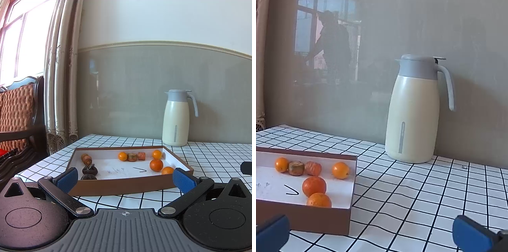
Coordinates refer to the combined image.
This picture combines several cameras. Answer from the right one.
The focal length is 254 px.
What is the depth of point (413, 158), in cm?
64.3
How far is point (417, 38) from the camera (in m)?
0.67
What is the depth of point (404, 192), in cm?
50.4
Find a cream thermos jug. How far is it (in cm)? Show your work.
Position in the image: (413, 109)
Opposite edges: (412, 163), (430, 56)
Size in the image = sqrt((430 - 412)^2 + (163 - 56)^2) = 109 px
Actual size ≈ 27.5 cm
Distance = focal length * actual size / size in the image = 254 * 27.5 / 109 = 64.1 cm
